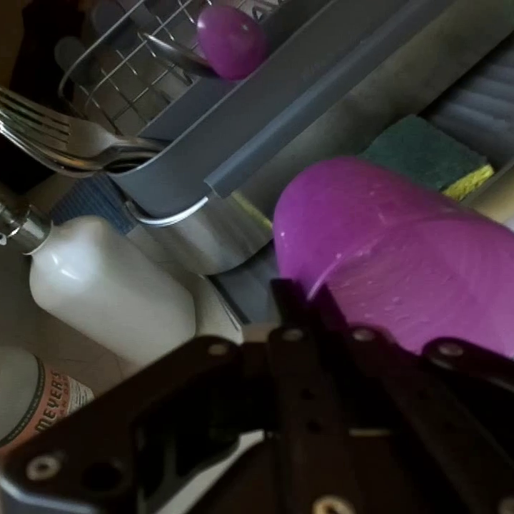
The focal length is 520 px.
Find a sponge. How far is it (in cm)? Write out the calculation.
Location: (412, 148)
Edges: (381, 133), (485, 181)
Apparent span = √((485 − 381)² + (181 − 133)²) = 115 px
True span ≈ 7.2 cm
Depth = focal length × true span / apparent span = 520 × 7.2 / 115 = 32.6 cm
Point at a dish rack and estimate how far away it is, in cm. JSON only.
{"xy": [368, 58], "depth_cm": 31.5}
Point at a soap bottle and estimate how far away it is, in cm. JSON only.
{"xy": [12, 393], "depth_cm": 33.3}
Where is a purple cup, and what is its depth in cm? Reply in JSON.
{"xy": [427, 272], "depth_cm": 19.3}
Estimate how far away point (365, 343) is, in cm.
12.5
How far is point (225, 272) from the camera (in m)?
0.385
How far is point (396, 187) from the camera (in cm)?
16.9
